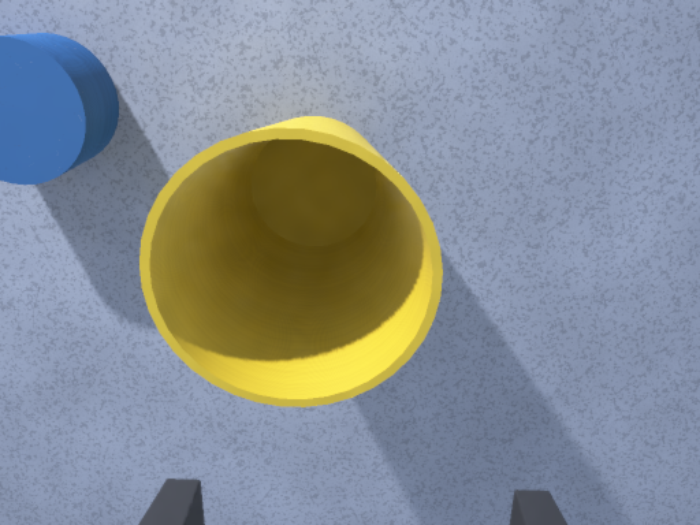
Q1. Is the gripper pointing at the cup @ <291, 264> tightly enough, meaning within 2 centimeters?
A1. No

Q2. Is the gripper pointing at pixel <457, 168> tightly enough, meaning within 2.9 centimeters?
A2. No

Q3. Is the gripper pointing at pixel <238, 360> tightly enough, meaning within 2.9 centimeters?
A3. No

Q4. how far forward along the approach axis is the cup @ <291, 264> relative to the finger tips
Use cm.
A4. About 15.5 centimeters

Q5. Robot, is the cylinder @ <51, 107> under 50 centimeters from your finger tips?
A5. Yes

